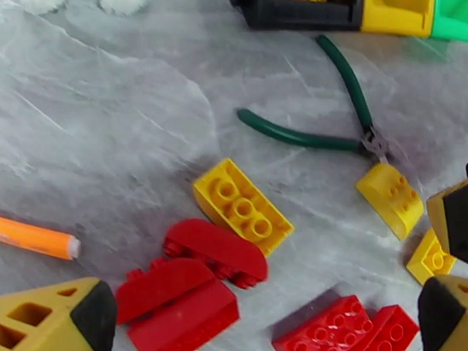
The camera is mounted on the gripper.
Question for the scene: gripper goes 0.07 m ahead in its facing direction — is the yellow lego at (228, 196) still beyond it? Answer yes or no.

Yes.

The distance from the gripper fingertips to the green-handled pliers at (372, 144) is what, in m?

0.232 m.

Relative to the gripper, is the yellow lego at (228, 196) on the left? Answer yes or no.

Yes.

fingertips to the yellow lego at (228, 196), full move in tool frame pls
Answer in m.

0.028 m left, 0.062 m down and 0.125 m forward.

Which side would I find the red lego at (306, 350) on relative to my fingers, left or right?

Right.

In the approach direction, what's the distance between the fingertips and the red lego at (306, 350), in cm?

4.4 cm.

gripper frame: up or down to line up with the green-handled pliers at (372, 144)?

Down.

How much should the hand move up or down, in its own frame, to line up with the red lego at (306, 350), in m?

0.123 m down.

